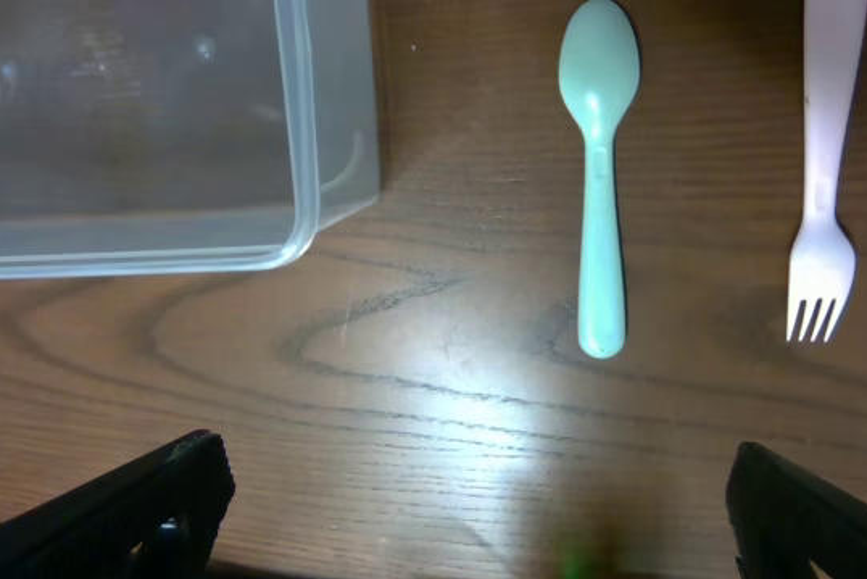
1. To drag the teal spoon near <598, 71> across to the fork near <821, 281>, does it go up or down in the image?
down
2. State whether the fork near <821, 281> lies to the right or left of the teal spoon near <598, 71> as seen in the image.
right
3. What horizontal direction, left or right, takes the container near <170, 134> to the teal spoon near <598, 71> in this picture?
right
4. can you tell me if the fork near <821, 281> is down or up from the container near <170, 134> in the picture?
down
